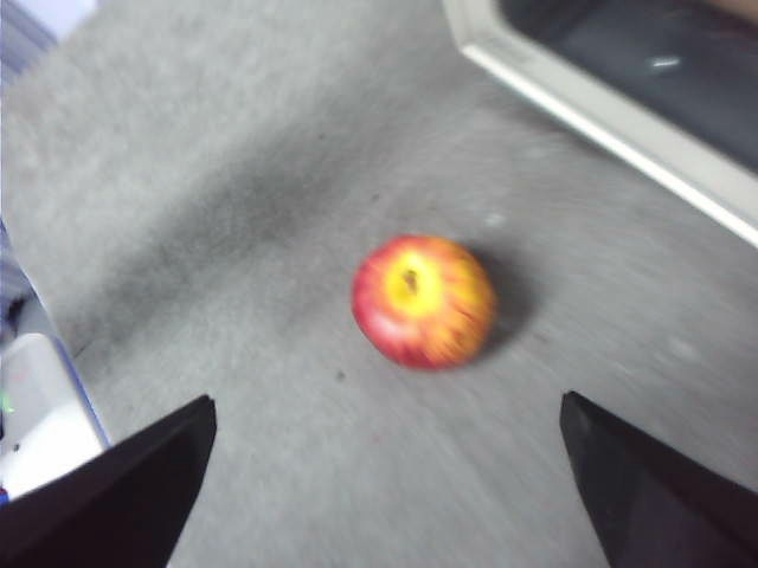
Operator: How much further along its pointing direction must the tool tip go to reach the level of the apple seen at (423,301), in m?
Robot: Around 0.137 metres.
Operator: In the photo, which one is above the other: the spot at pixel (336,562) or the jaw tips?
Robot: The jaw tips.
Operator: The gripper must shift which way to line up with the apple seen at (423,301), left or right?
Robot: Right.
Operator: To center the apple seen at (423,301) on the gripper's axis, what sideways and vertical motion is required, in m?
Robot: 0.017 metres right and 0.031 metres down.
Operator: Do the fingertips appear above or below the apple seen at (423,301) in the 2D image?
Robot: Below.
